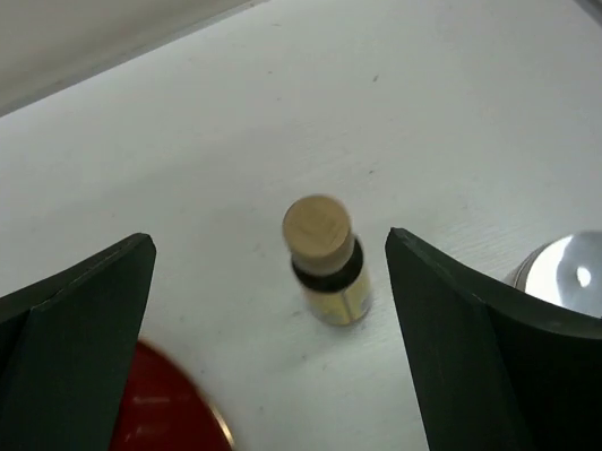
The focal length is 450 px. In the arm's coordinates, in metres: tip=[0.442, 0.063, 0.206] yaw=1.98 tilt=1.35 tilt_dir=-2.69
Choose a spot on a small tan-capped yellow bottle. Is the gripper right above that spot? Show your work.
Small tan-capped yellow bottle: pixel (328, 259)
Spot straight below the gripper: (314, 305)
Gap right in the image ≈ 0.015 m
Gap up in the image ≈ 0.005 m
Image right, in the arm's axes = (cos(yaw), sin(yaw)) = (cos(1.98), sin(1.98)) = (-0.398, 0.917)
Image up, in the arm's axes = (-sin(yaw), cos(yaw)) = (-0.917, -0.398)
Move = gap right × image right + gap up × image up = 0.015 × (-0.398, 0.917) + 0.005 × (-0.917, -0.398) = (-0.011, 0.012) m
New position = tip + move = (0.442, 0.063) + (-0.011, 0.012) = (0.431, 0.075) m
Length of the move = √((-0.011)² + 0.012²) = 0.016 m
Lined up (within 0.02 m)? 0.016 < 0.02, so yes
